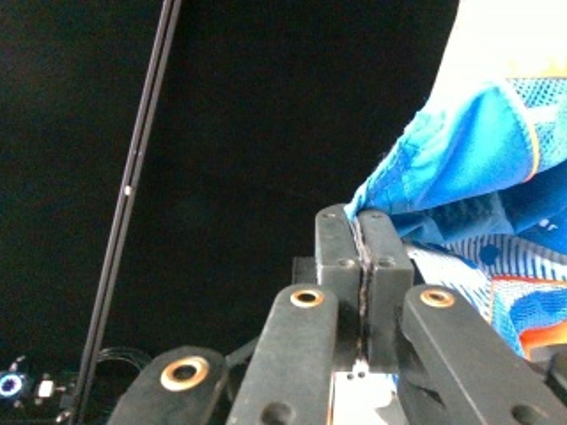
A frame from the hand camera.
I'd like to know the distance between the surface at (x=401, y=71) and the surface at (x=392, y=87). Approx. 5.2 centimeters
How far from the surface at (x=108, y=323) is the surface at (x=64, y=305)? Approx. 12.5 centimeters
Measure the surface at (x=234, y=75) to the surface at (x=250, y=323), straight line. Approx. 74.7 centimeters
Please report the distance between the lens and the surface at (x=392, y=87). Approx. 111.5 centimeters
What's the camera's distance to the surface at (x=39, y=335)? Approx. 109.7 centimeters
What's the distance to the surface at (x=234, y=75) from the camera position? Approx. 102.6 centimeters
